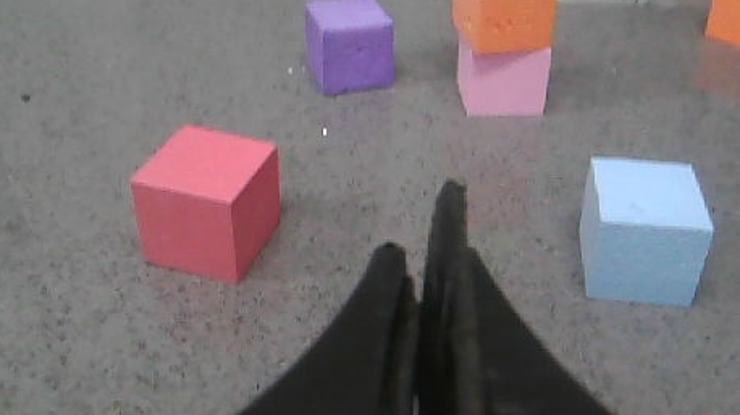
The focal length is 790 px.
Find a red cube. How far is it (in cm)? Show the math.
Location: (209, 189)
Opposite edges: (132, 184), (278, 219)
Span in the image = sqrt((278 - 132)**2 + (219 - 184)**2) = 150 px
Physical span ~ 9.0 cm
Depth = focal length * physical span / span in the image = 790 * 9.0 / 150 = 47.4 cm
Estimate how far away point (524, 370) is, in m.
0.080
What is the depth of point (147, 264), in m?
0.467
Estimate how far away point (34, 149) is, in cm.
56.1
